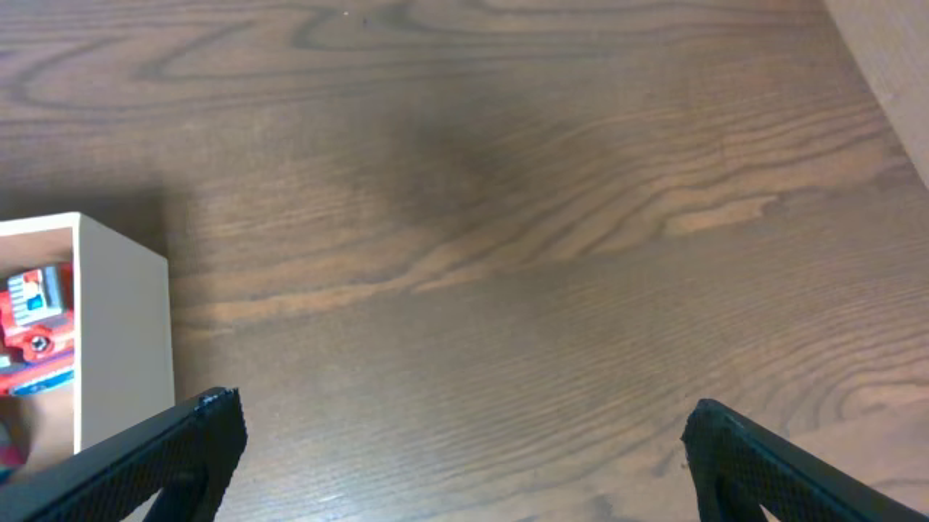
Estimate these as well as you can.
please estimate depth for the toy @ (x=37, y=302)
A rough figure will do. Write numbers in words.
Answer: Twenty-seven centimetres
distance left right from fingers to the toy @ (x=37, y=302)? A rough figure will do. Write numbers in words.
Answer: Left twenty-five centimetres
